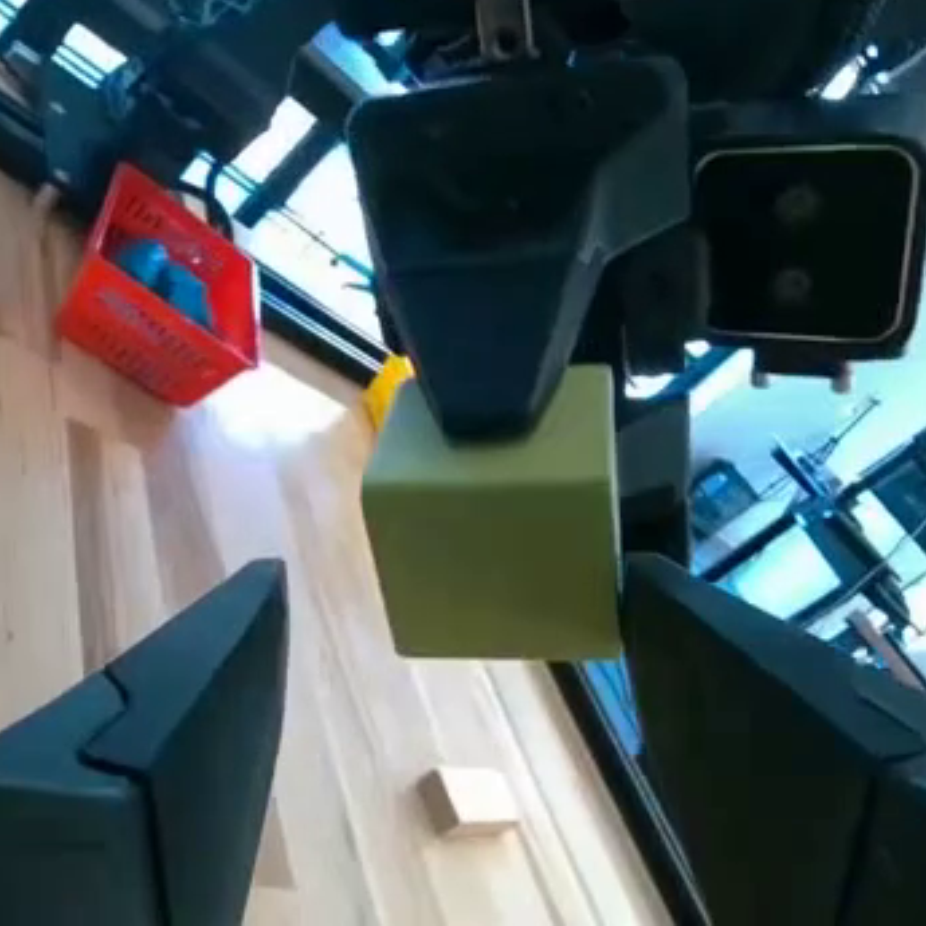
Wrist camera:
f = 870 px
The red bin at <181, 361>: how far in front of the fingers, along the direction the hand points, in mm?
390 mm.
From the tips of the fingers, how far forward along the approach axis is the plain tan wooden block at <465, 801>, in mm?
251 mm.
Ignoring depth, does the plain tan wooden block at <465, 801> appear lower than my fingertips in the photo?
Yes.
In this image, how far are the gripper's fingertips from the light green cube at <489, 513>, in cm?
1.0 cm.
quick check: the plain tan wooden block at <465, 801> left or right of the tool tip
Right.
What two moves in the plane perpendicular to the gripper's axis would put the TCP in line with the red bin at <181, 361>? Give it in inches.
Left 4.9 in, down 3.0 in.
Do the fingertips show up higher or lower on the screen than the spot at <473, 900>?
Higher.
